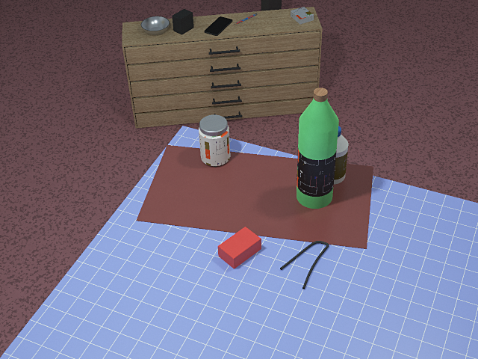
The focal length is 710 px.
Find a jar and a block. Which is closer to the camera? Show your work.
Jar: at (214, 140), depth ≈ 175.9 cm
Block: at (239, 247), depth ≈ 157.3 cm
Depths: 157.3 < 175.9
Closer: block
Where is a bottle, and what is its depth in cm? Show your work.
Position in the image: (317, 152)
Edges: (298, 147), (336, 148)
Span in pixels = √((336 - 298)² + (148 - 147)²) = 38 px
True span ≈ 8.5 cm
Distance from the camera = focal length · true span / span in pixels = 710 · 8.5 / 38 = 158.8 cm
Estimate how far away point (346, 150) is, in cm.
171.1
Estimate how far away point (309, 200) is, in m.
1.688
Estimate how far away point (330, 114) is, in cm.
154.4
